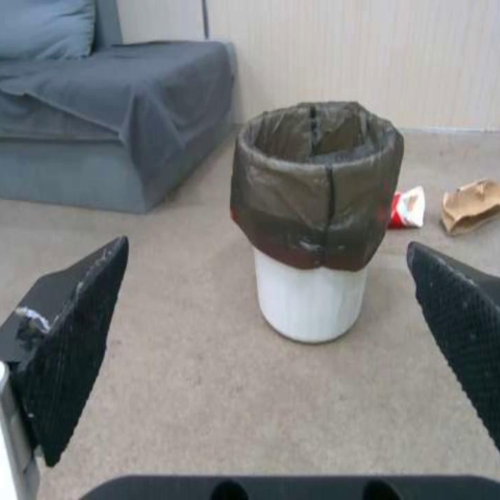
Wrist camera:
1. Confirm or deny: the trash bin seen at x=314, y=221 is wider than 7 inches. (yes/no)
Yes
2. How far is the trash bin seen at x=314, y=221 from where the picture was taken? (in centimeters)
48.4 centimeters
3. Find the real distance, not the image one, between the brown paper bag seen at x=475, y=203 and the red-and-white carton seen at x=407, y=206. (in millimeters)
167 millimeters
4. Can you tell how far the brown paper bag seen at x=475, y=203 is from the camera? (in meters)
0.842 meters
